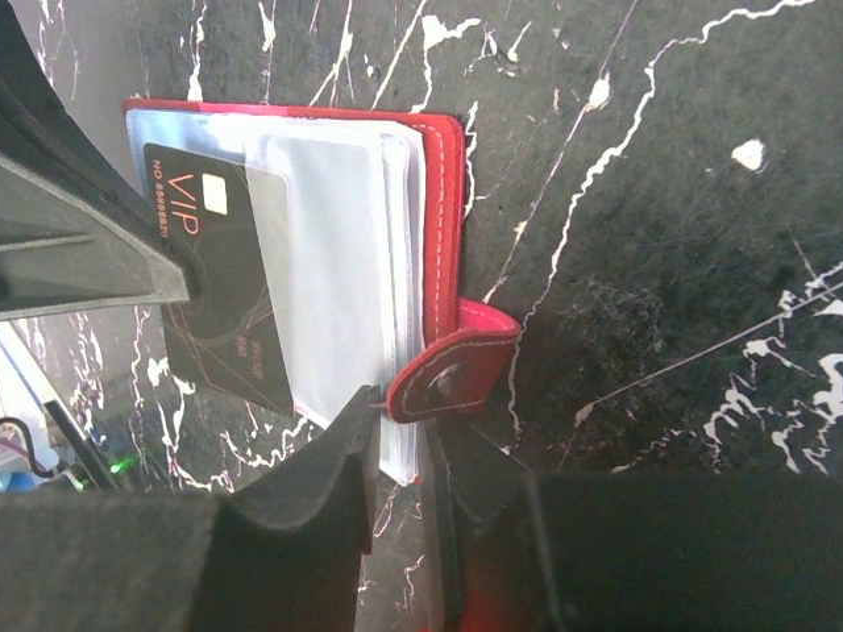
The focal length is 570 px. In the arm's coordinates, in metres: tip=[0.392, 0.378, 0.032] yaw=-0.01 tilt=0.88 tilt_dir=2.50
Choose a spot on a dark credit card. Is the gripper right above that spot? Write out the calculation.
Dark credit card: pixel (220, 328)
Spot straight below the gripper: (399, 394)
Error right in the picture ≈ -0.083 m
Error up in the picture ≈ -0.005 m, after correcting for the viewing angle (in raw pixels, the point is above the landing spot)
Picture right, in the arm's axes = (cos(yaw), sin(yaw)) = (cos(-0.01), sin(-0.01)) = (1.000, -0.010)
Picture up, in the arm's axes = (-sin(yaw), cos(yaw)) = (0.010, 1.000)
Move = error right × picture right + error up × picture up = -0.083 × (1.000, -0.010) + (-0.005) × (0.010, 1.000) = (-0.083, -0.004) m
New position = tip + move = (0.392, 0.378) + (-0.083, -0.004) = (0.309, 0.374) m
Distance to move = √((-0.083)² + (-0.004)²) = 0.083 m
Lined up (within 0.02 m)? 0.083 ≥ 0.02, so no
